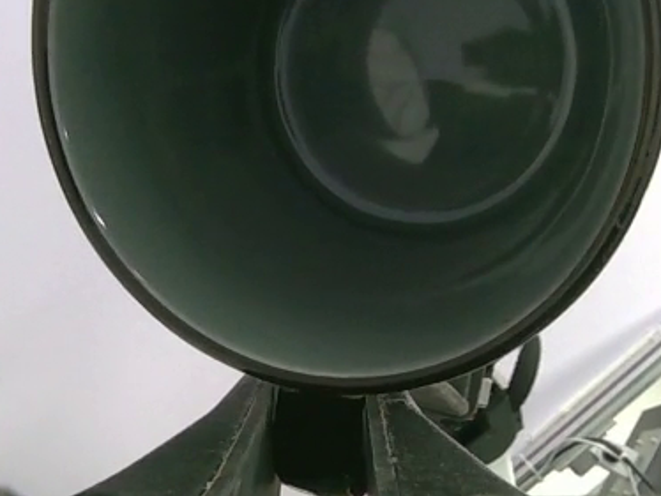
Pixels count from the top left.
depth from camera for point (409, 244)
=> 148 mm
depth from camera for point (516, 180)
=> 146 mm
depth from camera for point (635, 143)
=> 92 mm
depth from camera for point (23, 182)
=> 667 mm
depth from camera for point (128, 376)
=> 734 mm
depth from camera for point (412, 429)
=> 98 mm
